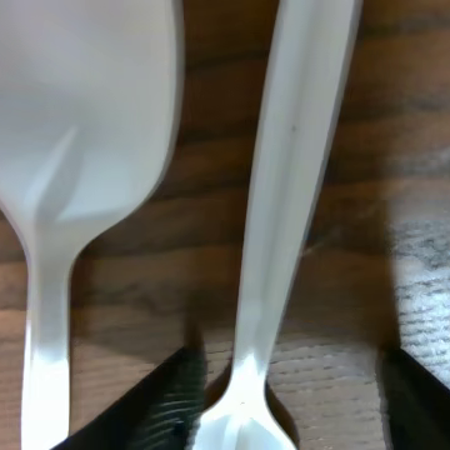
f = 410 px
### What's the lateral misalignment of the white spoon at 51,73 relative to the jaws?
left: 33 mm

